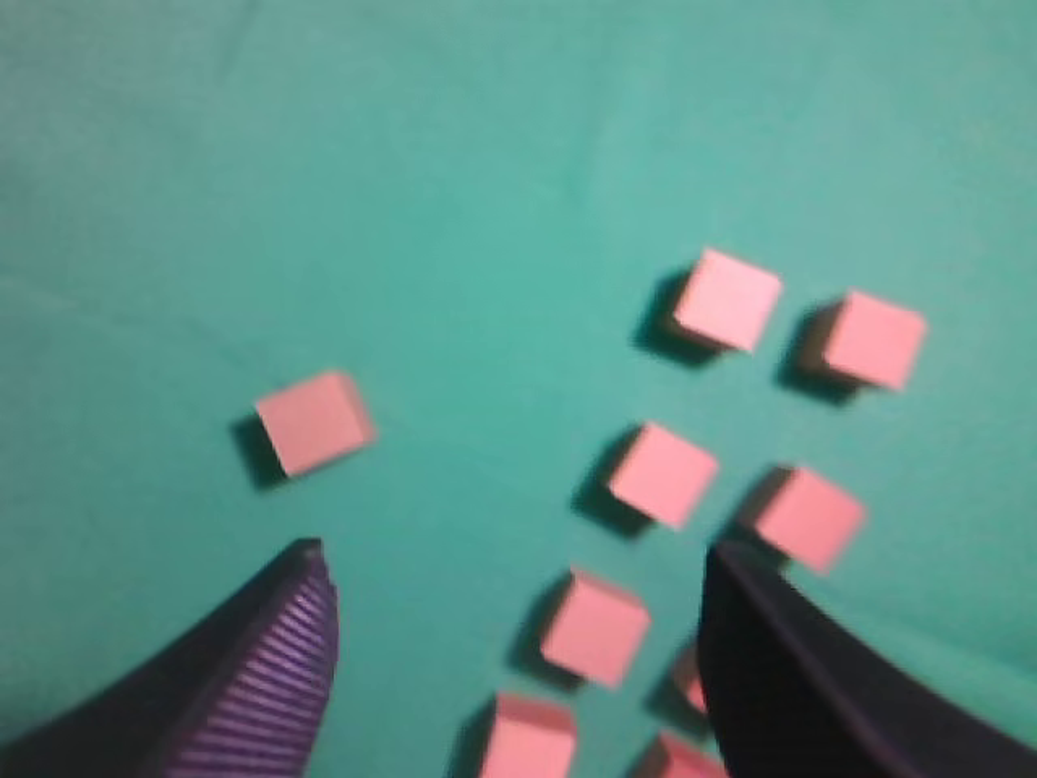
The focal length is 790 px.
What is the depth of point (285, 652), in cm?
9.6
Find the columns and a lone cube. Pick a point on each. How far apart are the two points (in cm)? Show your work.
Columns: at (661, 474), depth ~ 29.2 cm
Lone cube: at (313, 422), depth ~ 28.9 cm
Gap across the image ~ 12.9 cm
Depth gap = 29.2 - 28.9 = 0.3 cm
Straight-line distance = sqrt(gap across the image**2 + depth gap**2) = sqrt(12.9**2 + 0.3**2) = 12.9 cm
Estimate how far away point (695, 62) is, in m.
0.336
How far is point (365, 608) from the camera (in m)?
0.316
